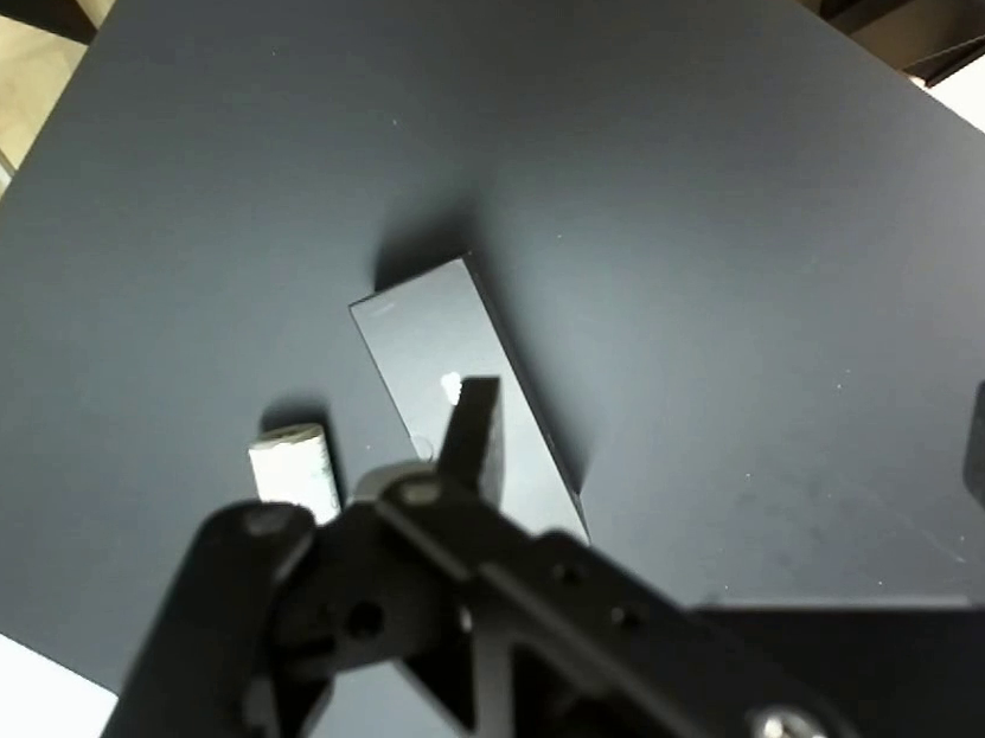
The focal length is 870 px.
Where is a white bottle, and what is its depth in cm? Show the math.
Location: (294, 468)
Endpoints: (256, 485), (332, 468)
Apparent size = √((332 - 256)² + (485 - 468)²) = 78 px
Real size ≈ 5.0 cm
Distance from the camera = focal length × real size / apparent size = 870 × 5.0 / 78 = 55.8 cm
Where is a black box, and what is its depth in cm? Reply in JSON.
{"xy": [437, 335], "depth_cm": 52.9}
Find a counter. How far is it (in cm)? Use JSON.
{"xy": [763, 239], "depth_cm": 64.0}
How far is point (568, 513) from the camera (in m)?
0.552
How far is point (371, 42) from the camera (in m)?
0.606
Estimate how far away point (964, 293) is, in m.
0.654
